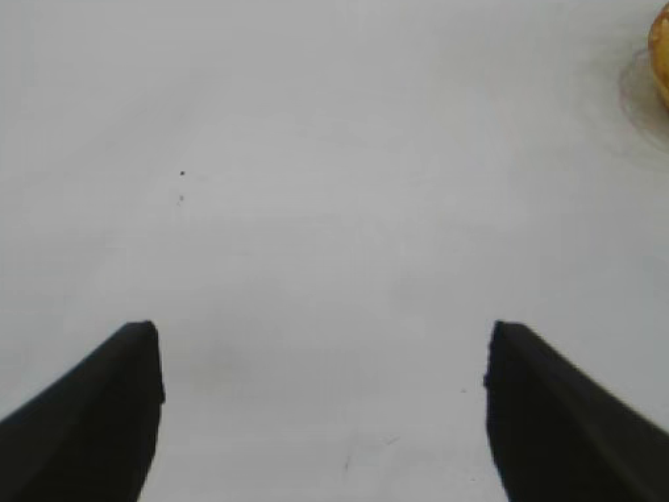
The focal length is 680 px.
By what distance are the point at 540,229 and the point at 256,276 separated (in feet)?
0.561

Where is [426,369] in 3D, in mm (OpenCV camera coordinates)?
(48, 62, 364)

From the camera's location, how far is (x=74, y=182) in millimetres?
432

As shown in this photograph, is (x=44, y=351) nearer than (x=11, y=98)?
Yes

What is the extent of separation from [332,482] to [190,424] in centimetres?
7.8

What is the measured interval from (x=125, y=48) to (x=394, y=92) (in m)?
0.202

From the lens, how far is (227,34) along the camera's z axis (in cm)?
50.2

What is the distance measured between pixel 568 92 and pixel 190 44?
0.895ft

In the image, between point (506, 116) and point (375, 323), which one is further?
point (506, 116)

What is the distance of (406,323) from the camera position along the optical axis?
37.8 cm

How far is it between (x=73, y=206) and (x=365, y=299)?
0.632ft

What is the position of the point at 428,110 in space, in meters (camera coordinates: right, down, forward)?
(0.064, -0.096, 0.460)

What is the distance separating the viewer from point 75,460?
0.253 ft

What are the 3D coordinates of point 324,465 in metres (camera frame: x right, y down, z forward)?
(-0.005, 0.105, 0.340)

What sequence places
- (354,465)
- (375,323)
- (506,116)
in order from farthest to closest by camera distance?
1. (506,116)
2. (375,323)
3. (354,465)

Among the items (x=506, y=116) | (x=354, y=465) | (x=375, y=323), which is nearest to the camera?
(x=354, y=465)

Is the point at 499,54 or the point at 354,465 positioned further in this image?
the point at 499,54

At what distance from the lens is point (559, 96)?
0.464 meters

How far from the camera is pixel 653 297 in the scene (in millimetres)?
383

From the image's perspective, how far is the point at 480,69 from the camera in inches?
18.88

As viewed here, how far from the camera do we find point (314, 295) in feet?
1.273

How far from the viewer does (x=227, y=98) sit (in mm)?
469
